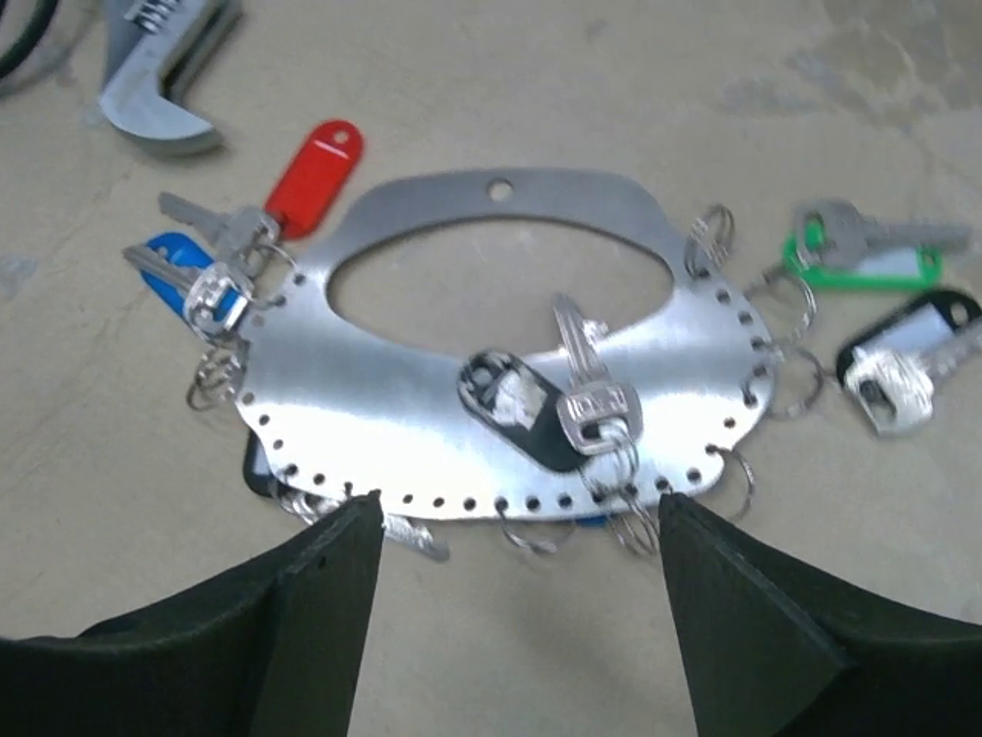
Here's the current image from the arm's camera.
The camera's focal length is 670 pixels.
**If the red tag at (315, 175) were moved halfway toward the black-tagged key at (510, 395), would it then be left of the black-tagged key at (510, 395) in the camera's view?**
yes

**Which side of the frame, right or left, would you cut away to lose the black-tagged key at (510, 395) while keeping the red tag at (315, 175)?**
right

